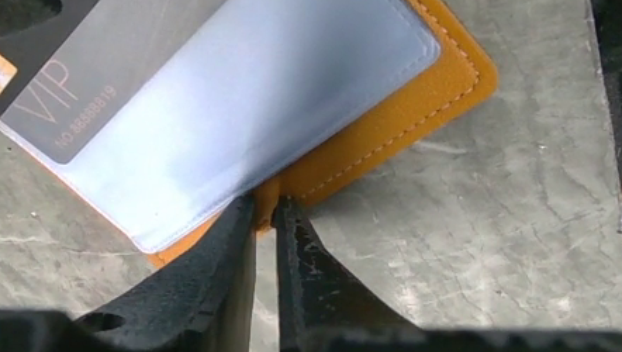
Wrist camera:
### Along the viewing direction, how far away is the surface at [466, 168] (cm)?
13.7

### In three-dimensional space, how far apart are the surface at [446, 193] and the surface at [466, 168] (cm)?
0.8

### The surface at [145, 148] closer than 30 centimetres to the lens?
yes

